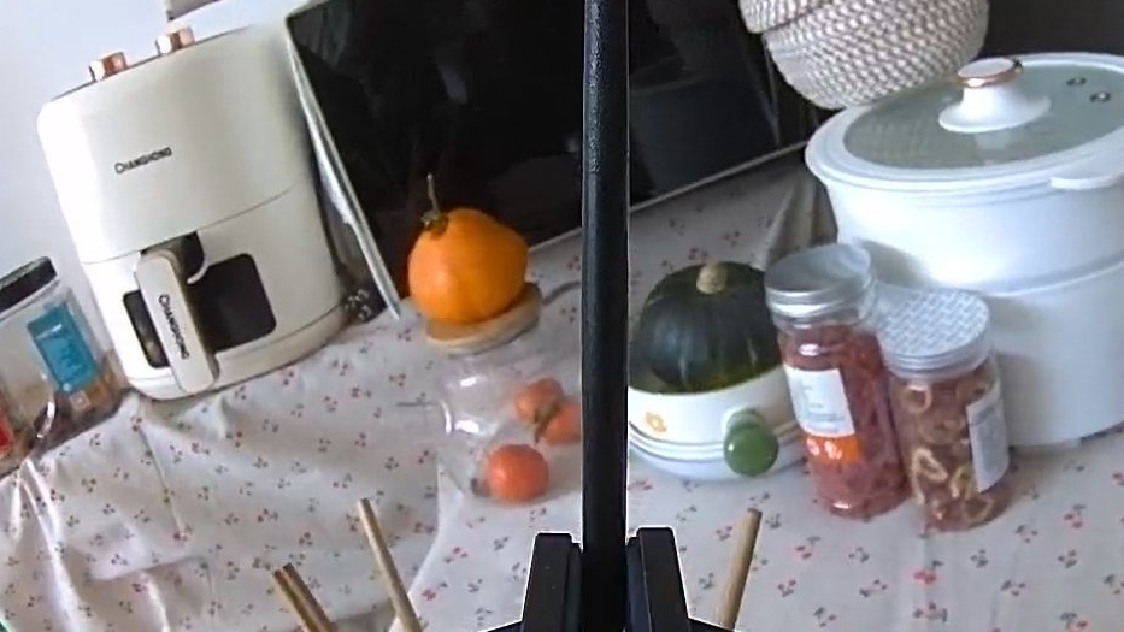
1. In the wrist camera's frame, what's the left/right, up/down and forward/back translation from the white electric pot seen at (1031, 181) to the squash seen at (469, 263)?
Left: 0.291 meters, down: 0.031 meters, forward: 0.179 meters.
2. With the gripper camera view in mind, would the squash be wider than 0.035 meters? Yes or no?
Yes.
